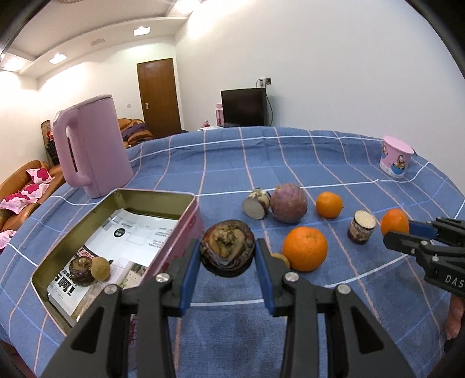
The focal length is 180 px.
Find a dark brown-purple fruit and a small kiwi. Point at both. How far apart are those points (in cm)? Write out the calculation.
Dark brown-purple fruit: pixel (228, 251), depth ≈ 10.6 cm
Small kiwi: pixel (100, 272), depth ≈ 14.2 cm
Offset across the image ≈ 14.3 cm
Depth offset = 14.2 - 10.6 = 3.6 cm
Distance = sqrt(offset across the image^2 + depth offset^2) = sqrt(14.3^2 + 3.6^2) = 14.7 cm
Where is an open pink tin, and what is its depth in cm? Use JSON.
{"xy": [163, 199], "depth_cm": 22.4}
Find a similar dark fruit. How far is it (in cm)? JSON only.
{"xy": [81, 269], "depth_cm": 13.7}
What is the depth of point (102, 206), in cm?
21.3
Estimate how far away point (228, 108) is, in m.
1.93
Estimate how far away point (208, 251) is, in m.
0.11
